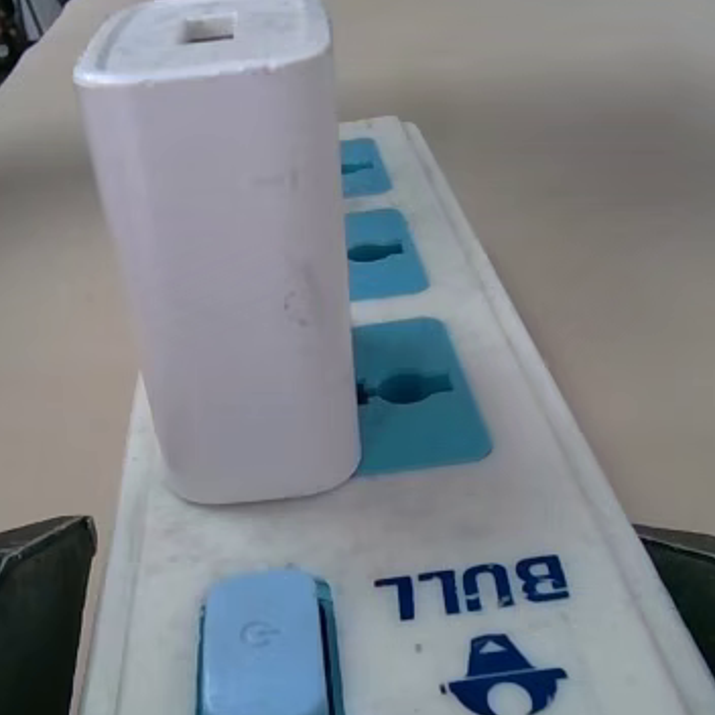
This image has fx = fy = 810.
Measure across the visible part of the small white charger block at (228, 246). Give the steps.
Actual size ~ 2.1 cm
Opposite edges: (121, 258), (341, 235)
Size in pixels = sqrt((341 - 121)**2 + (258 - 235)**2) = 221 px
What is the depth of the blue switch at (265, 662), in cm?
7.2
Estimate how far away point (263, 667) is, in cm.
7.1
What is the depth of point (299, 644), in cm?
7.2
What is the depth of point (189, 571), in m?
0.084
